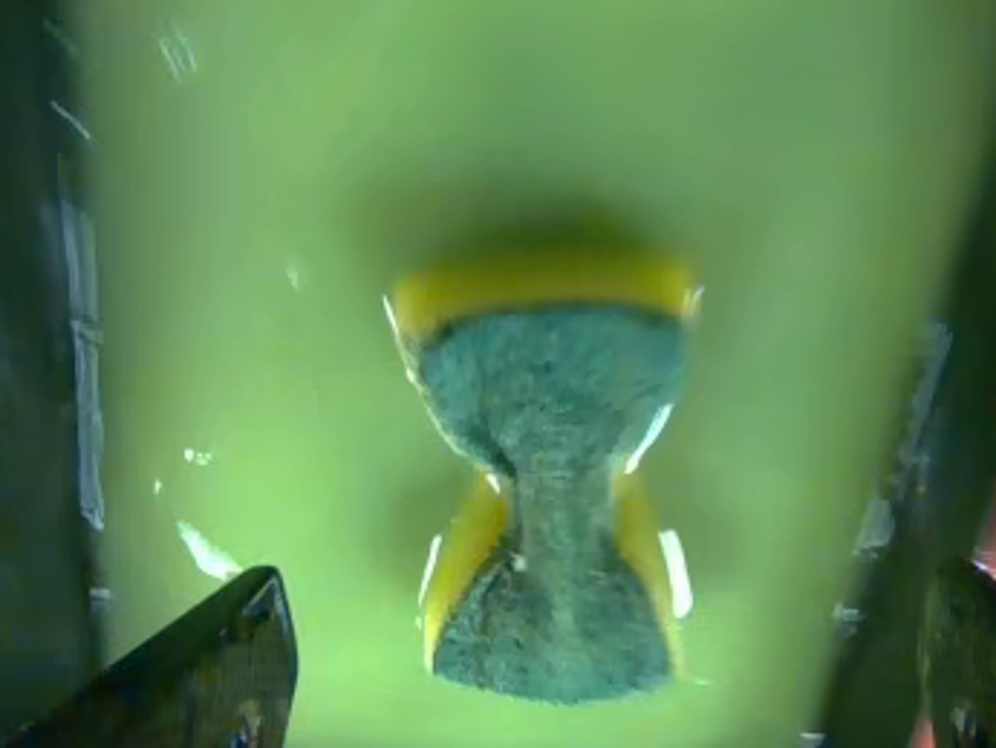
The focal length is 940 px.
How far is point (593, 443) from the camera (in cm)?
16.4
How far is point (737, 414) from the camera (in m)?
0.192
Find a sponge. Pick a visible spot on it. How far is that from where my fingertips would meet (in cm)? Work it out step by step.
Where the fingertips would meet: pixel (605, 614), depth ≈ 9.5 cm
Sponge: pixel (544, 336), depth ≈ 15.6 cm
Forward = object depth - fingertip depth = 15.6 - 9.5 = 6.1 cm
Right of the fingertips ≈ -1.1 cm
Down from the fingertips ≈ -2.5 cm
Total distance = √(forward² + right² + down²) = √(6.1² + (-1.1)² + (-2.5)²) = 6.7 cm
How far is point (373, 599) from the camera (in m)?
0.207
